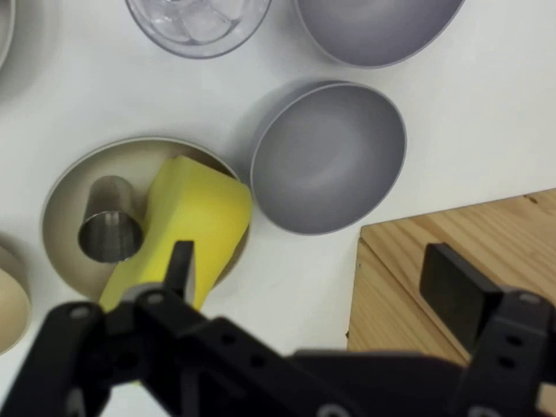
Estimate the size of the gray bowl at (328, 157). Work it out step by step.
Real size ~ 17.0 cm
Opposite edges: (307, 234), (348, 83)
Apparent size = sqrt((348 - 307)**2 + (234 - 83)**2) = 156 px
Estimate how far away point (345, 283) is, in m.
0.636
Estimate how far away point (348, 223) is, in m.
0.488
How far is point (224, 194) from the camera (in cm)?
37.9
